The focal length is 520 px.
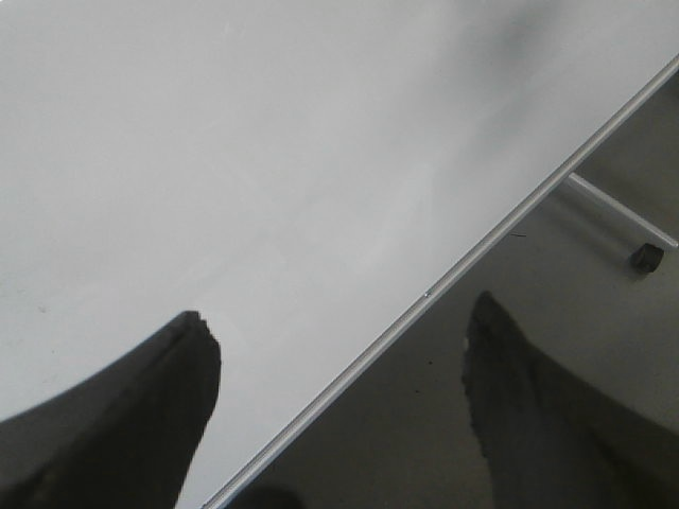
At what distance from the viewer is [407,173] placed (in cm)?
44.0

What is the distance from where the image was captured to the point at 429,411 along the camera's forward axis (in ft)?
3.66

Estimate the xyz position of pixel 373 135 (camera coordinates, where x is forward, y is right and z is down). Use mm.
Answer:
(410, 26, -75)

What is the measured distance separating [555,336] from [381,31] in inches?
38.63

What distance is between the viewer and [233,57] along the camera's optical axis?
0.34 m

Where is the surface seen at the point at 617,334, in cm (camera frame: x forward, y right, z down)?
(115.7, 61.2, 22.9)

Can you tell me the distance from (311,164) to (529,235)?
1.02 meters

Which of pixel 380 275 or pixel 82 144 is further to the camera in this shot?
pixel 380 275

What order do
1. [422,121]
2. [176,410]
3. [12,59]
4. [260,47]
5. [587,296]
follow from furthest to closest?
1. [587,296]
2. [422,121]
3. [260,47]
4. [12,59]
5. [176,410]

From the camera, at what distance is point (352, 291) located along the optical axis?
0.45 meters

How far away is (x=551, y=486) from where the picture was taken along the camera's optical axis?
3.22 inches

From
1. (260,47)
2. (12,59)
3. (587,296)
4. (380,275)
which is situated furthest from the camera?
(587,296)

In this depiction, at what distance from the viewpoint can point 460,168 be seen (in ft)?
1.54

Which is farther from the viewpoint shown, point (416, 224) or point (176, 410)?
point (416, 224)

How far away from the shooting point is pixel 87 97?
0.30 meters

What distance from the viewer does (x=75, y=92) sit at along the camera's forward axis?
11.73 inches

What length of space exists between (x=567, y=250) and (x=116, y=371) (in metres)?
1.31

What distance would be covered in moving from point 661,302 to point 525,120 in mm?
915

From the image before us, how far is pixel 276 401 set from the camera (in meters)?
0.44

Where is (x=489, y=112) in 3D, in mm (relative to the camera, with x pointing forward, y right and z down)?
(468, 134, -106)

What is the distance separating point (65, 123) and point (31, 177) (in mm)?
36

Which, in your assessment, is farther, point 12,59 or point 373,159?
point 373,159

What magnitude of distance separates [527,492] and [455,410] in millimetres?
1098
